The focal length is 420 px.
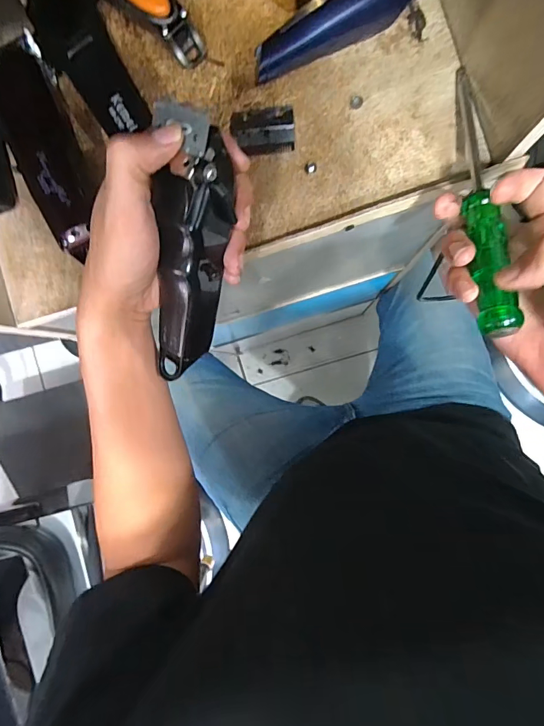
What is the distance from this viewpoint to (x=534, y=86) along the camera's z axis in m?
0.240

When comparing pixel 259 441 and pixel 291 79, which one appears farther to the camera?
pixel 259 441

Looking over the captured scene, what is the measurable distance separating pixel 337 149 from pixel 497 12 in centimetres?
11.7

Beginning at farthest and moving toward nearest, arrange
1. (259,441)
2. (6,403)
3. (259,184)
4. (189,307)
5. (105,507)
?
(6,403) → (259,441) → (105,507) → (259,184) → (189,307)

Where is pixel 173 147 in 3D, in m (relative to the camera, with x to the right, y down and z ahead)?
(-0.053, -0.116, 0.226)

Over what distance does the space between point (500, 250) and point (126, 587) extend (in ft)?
1.226

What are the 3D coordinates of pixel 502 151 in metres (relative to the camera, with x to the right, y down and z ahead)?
(0.155, -0.142, 0.283)

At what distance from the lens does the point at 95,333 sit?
0.939 ft

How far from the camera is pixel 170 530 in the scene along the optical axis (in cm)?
37.0

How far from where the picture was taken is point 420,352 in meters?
0.647

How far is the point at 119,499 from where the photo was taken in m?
0.351

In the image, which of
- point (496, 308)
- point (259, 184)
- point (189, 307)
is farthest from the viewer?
point (259, 184)

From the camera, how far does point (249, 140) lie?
0.315 meters

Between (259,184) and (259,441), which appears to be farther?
(259,441)

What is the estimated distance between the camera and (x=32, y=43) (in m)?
0.309

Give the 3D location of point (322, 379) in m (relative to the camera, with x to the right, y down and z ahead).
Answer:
(0.201, 0.065, 1.686)

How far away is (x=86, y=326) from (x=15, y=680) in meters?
0.416

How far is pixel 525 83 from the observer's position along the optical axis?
24.6cm

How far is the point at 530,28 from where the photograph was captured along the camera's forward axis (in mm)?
232

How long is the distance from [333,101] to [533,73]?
128 millimetres

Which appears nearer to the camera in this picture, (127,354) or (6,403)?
(127,354)

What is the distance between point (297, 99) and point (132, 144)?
0.156 meters
